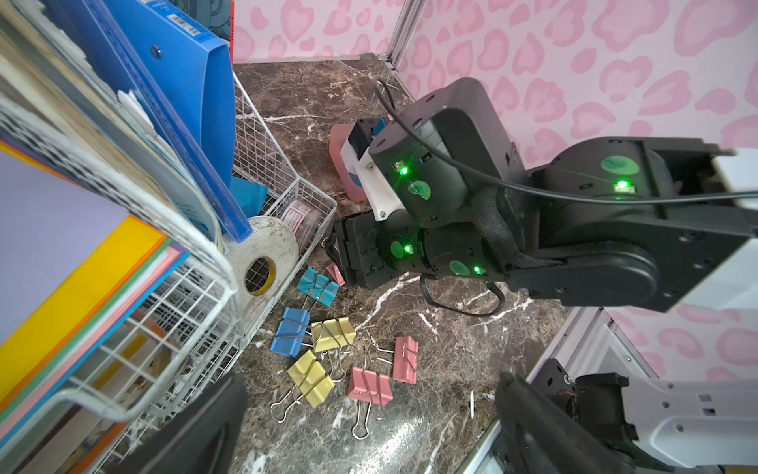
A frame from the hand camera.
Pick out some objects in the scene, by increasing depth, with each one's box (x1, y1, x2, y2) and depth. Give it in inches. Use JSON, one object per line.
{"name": "yellow binder clip", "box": [270, 350, 335, 423], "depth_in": 12.2}
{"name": "blue binder clip", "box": [270, 308, 310, 357], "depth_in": 12.5}
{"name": "pink binder clip", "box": [347, 367, 393, 440], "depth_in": 12.7}
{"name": "white tape roll", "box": [223, 216, 299, 334], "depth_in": 13.0}
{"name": "yellow binder clip", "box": [311, 317, 356, 352], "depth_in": 13.1}
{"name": "pink binder clip", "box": [372, 336, 418, 384], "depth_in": 13.9}

